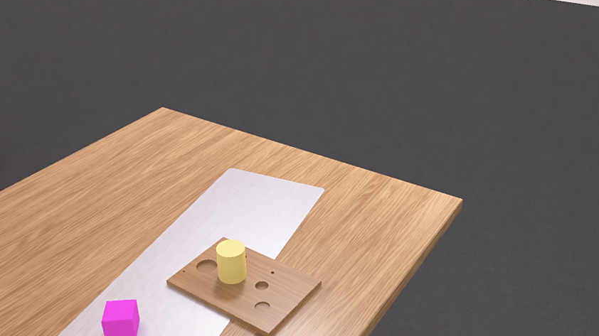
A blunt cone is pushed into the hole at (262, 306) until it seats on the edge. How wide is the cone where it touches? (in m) 0.024 meters
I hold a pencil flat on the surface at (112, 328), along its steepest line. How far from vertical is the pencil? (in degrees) 0°
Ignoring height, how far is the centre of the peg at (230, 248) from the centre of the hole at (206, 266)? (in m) 0.050 meters
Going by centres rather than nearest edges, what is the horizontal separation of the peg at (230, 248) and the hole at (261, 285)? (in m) 0.056 meters
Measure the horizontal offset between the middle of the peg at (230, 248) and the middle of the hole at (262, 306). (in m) 0.091 meters
